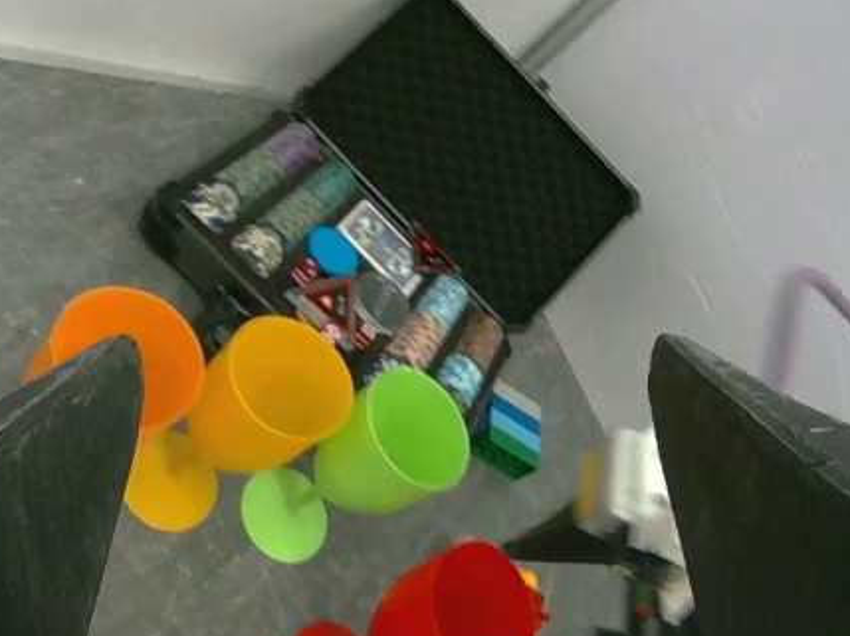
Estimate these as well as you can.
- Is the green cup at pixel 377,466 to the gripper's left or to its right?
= left
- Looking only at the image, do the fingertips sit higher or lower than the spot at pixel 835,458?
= higher
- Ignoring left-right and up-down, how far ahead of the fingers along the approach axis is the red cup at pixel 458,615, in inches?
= 3.3
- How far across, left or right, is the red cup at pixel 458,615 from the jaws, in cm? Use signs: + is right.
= 3.2
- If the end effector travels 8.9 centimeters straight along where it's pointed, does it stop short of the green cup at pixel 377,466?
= yes
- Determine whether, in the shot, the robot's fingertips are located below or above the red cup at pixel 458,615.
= above
